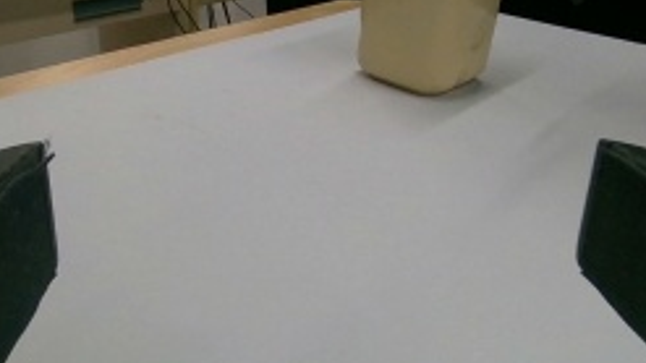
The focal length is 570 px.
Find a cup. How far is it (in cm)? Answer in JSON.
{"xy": [427, 6], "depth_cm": 38.5}
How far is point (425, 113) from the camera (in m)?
0.39
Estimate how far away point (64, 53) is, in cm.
205.1
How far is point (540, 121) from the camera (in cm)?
38.1
